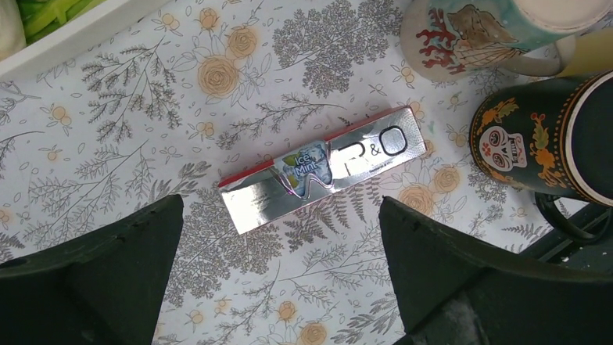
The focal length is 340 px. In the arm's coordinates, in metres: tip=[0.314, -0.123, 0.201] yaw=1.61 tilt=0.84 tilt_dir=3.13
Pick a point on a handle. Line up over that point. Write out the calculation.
Handle: pixel (528, 66)
Where the gripper would land: (271, 176)
Error right in the image ≈ 0.235 m
Error up in the image ≈ 0.100 m
Image right, in the arm's axes = (cos(yaw), sin(yaw)) = (cos(1.61), sin(1.61)) = (-0.039, 0.999)
Image up, in the arm's axes = (-sin(yaw), cos(yaw)) = (-0.999, -0.039)
Move = error right × image right + error up × image up = 0.235 × (-0.039, 0.999) + 0.100 × (-0.999, -0.039) = (-0.109, 0.231) m
Target = tip + move = (0.314, -0.123) + (-0.109, 0.231) = (0.205, 0.108) m
Distance to move = √((-0.109)² + 0.231²) = 0.255 m
Lined up before the move (within 0.02 m)? 0.255 ≥ 0.02, so no
